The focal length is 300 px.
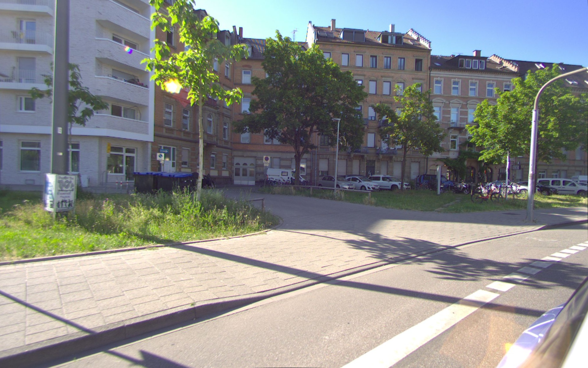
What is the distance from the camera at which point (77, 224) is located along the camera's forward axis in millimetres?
7292

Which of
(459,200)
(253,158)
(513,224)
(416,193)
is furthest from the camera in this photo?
(253,158)

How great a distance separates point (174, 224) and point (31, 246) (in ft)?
9.28

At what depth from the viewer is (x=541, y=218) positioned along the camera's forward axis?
12.4m

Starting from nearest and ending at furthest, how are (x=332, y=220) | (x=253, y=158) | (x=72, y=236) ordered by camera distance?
(x=72, y=236) → (x=332, y=220) → (x=253, y=158)

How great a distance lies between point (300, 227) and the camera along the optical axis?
8.40 m

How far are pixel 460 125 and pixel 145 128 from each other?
128 feet

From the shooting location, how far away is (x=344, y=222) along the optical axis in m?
9.42

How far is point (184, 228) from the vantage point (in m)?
7.46

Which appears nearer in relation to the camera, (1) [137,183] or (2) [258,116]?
(1) [137,183]

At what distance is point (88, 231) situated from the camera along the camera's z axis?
6.71m

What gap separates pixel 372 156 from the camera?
40.7 m

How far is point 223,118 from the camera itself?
37.0 meters

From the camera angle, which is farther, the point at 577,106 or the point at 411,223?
the point at 577,106

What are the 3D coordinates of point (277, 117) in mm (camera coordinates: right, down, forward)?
(-806, -3909, 19596)

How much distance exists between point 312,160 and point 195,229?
33432mm

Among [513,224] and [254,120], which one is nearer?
[513,224]

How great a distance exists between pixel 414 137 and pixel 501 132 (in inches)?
245

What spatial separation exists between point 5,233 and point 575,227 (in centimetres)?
1673

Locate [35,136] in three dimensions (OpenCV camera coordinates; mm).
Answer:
(-19554, -3248, 23327)

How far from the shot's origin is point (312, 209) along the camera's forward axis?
1276 centimetres

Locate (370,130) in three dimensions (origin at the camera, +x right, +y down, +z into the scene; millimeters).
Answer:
(10798, -6452, 40649)

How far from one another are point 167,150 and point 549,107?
34495 mm
